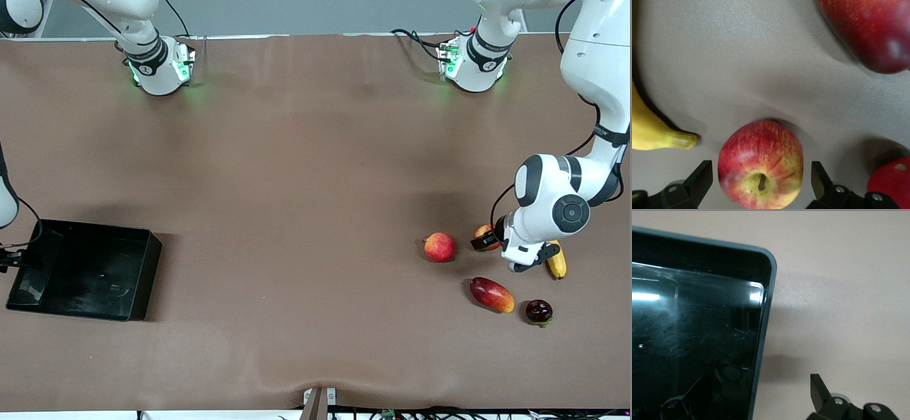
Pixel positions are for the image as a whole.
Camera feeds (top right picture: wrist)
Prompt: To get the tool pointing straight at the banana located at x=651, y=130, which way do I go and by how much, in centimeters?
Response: 10.9cm left / 3.8cm up

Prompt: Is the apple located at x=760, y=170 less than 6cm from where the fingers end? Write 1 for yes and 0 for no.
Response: 1

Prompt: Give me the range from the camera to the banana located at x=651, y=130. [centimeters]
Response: About 16.5cm

